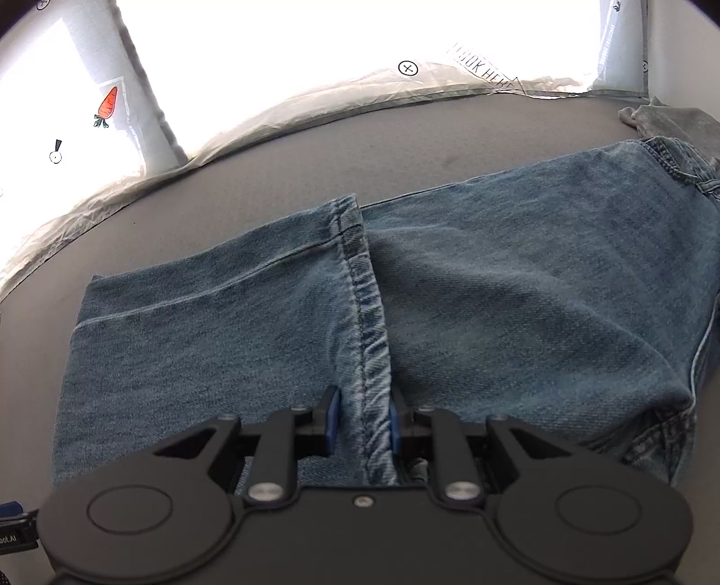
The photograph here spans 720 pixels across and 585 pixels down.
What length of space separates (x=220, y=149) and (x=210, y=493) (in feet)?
1.593

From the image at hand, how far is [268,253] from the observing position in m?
0.216

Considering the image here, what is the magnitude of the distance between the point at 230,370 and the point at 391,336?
0.088 m

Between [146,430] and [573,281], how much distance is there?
253 mm

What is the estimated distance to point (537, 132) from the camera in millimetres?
328

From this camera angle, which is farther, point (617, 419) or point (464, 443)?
point (617, 419)

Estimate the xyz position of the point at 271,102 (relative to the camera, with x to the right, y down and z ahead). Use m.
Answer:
(-0.138, -0.299, 0.398)

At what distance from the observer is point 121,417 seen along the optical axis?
6.31 inches

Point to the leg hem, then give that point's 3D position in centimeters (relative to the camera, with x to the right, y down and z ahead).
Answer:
[367, 347], at (0.0, 1.4, 13.9)

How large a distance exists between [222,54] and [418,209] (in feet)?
1.164

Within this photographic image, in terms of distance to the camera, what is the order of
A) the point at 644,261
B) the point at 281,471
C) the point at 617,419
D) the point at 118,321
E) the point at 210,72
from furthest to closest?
1. the point at 210,72
2. the point at 118,321
3. the point at 644,261
4. the point at 617,419
5. the point at 281,471

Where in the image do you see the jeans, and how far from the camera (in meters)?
[495,306], 0.161 meters

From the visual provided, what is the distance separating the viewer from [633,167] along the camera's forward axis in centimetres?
19.9

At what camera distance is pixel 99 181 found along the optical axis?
39.8 cm

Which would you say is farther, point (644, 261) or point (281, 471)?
point (644, 261)

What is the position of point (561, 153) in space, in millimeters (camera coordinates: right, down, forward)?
(211, -174, 294)

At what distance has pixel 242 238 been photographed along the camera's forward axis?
0.229 meters

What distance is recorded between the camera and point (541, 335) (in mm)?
145

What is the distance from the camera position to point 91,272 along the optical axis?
33.3 centimetres
